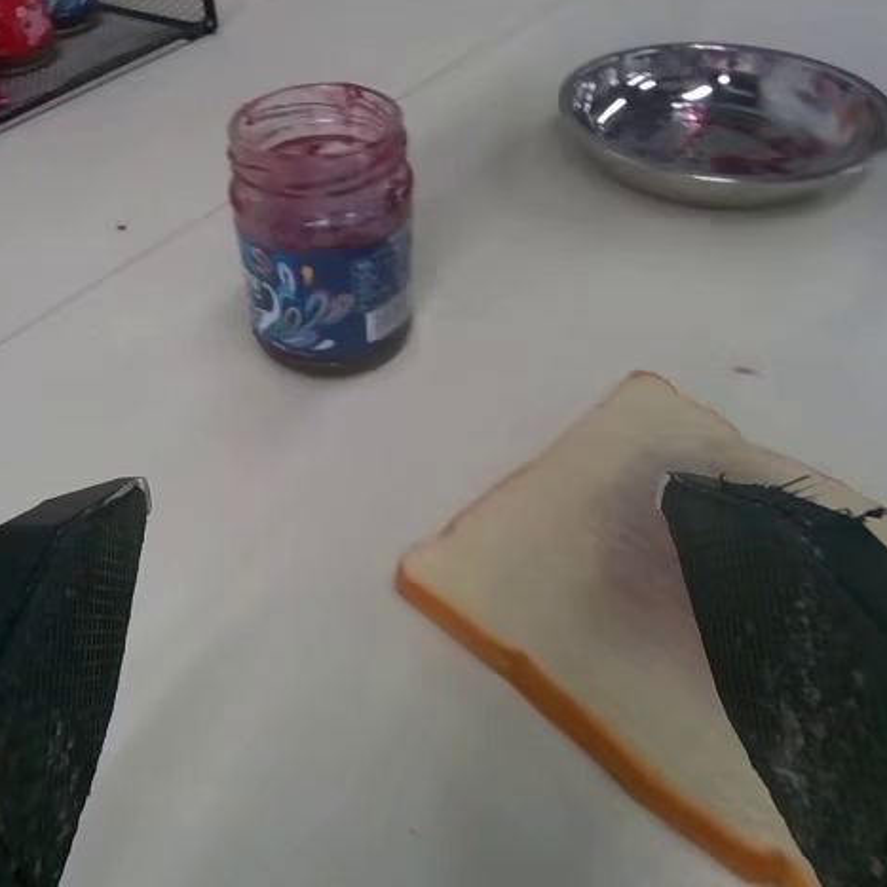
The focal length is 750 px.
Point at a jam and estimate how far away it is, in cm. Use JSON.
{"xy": [321, 175], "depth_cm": 20.6}
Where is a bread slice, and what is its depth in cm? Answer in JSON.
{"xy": [555, 578], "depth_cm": 18.2}
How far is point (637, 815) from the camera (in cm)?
15.7
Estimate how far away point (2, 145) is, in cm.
39.9
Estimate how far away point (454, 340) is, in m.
0.265
